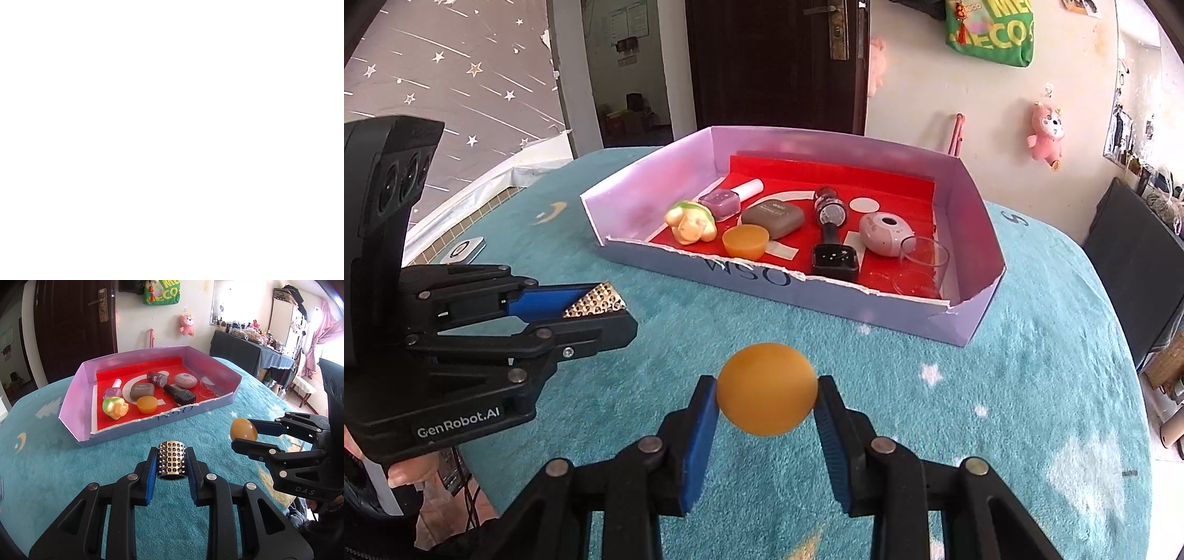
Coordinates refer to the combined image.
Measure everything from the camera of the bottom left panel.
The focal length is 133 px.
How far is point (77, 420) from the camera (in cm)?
17.9
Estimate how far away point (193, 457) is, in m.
0.101
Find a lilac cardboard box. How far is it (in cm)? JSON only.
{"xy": [72, 400], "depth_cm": 17.7}
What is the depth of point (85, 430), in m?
0.195
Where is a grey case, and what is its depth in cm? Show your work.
Pixel: (141, 390)
Edges: (129, 394), (154, 386)
Span in the image = √((154 − 129)² + (394 − 386)²) = 26 px
Actual span ≈ 5.3 cm
Distance from the camera = focal length × actual span / span in the image = 133 × 5.3 / 26 = 27.1 cm
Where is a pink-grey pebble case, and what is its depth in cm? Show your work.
Pixel: (185, 380)
Edges: (174, 377), (196, 384)
Span in the image = √((196 − 174)² + (384 − 377)²) = 23 px
Actual span ≈ 5.3 cm
Distance from the camera = focal length × actual span / span in the image = 133 × 5.3 / 23 = 30.6 cm
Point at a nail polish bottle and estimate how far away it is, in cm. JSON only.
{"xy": [113, 388], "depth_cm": 25.3}
